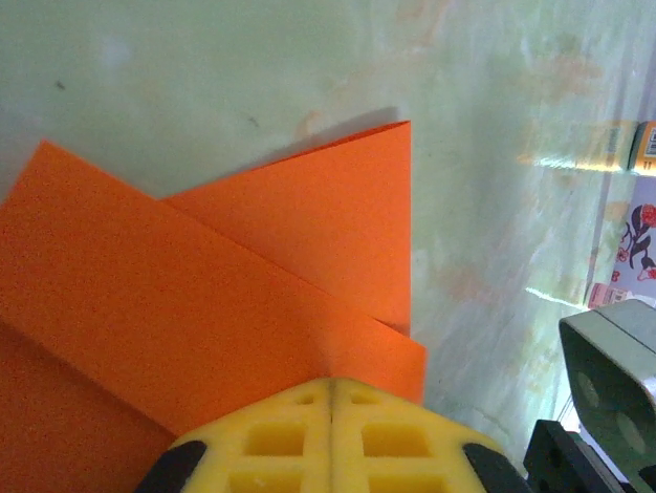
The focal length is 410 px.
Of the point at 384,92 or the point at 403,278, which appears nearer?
the point at 384,92

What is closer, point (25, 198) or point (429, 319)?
point (25, 198)

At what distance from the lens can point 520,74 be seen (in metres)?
0.142

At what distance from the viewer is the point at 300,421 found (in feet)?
0.233

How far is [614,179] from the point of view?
0.361m

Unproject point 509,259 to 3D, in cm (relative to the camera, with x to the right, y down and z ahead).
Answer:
(8.0, 0.6, 18.1)

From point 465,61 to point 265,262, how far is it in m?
0.082

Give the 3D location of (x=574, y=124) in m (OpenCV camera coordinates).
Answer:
(0.128, -0.063, 0.212)

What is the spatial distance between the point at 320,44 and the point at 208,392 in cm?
6.2

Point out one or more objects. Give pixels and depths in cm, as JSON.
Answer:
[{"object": "grey housing", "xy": [615, 371], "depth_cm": 10.3}]

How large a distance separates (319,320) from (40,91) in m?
0.059

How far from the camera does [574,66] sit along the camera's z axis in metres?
0.189

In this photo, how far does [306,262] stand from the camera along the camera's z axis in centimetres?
7.9

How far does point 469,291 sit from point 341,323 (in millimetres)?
81

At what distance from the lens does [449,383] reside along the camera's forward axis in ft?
0.525

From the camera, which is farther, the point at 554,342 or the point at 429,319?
the point at 554,342

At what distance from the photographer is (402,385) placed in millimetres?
117

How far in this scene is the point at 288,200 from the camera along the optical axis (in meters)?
0.072
